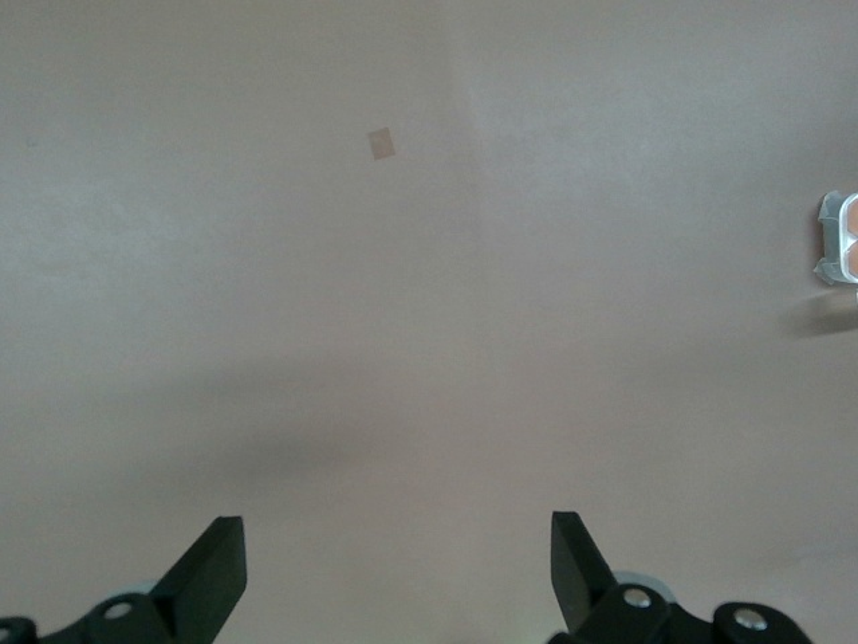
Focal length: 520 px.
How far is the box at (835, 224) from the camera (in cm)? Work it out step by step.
Actual span ≈ 10.4 cm
Edge pixels: (835, 191), (835, 285)
Span in the image = 285 - 191 = 94 px
Depth = focal length * actual span / span in the image = 520 * 10.4 / 94 = 57.5 cm
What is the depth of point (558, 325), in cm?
59.7
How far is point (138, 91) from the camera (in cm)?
54.8
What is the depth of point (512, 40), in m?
0.548
